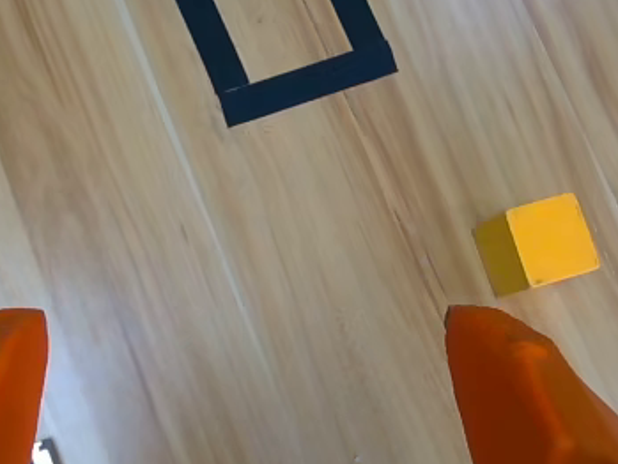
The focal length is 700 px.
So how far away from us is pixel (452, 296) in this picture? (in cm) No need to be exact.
38 cm
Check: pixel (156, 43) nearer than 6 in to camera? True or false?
false
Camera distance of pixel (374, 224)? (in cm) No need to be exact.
38 cm
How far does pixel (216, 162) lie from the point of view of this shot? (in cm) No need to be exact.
37 cm
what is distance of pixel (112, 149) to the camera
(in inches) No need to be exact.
14 in
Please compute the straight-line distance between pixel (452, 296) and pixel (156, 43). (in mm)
211 mm
